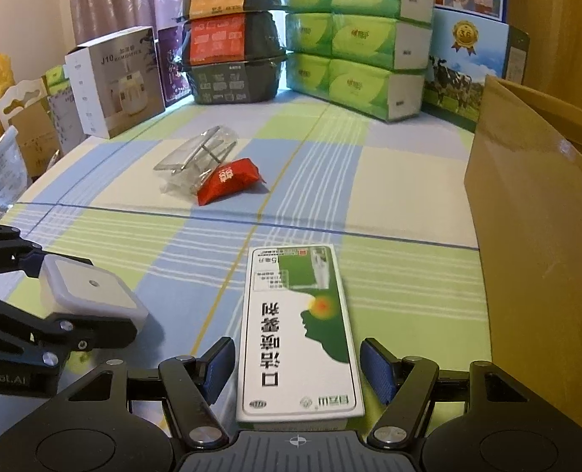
range to the point at x=320, y=76 - 511mm
the point at x=388, y=268 camera depth - 226mm
distance camera to the point at x=239, y=163 - 312mm
the point at x=469, y=195 distance to camera - 286mm
